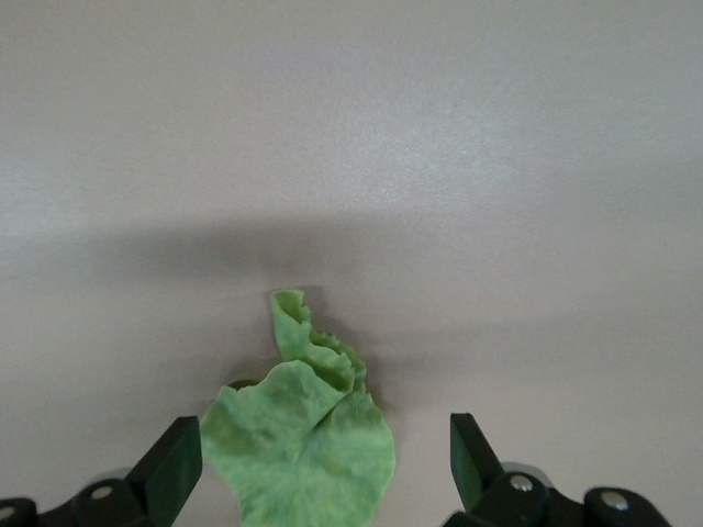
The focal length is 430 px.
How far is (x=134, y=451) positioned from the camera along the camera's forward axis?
23.3 centimetres

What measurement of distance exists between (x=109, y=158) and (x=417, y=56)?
159 millimetres

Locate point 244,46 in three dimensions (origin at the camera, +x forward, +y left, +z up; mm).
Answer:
(202, 52, 105)

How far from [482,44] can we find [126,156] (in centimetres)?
18.2

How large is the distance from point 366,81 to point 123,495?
18.9 cm

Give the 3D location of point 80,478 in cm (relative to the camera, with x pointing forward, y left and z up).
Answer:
(23.5, 15.2, -11.9)

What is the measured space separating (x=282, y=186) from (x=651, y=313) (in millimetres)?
206

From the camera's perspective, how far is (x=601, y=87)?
207mm

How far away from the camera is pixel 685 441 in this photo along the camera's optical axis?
0.237 meters

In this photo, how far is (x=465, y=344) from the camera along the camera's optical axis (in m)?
0.227

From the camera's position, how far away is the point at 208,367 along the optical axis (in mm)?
227

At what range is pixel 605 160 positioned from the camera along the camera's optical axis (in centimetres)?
21.3

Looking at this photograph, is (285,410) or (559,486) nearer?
(285,410)

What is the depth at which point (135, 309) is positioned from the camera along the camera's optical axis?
221 mm

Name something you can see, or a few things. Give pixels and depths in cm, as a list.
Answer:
- leaf (302, 445): 22.6 cm

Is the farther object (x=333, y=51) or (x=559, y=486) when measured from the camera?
(x=559, y=486)

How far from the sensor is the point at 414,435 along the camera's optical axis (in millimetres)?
235
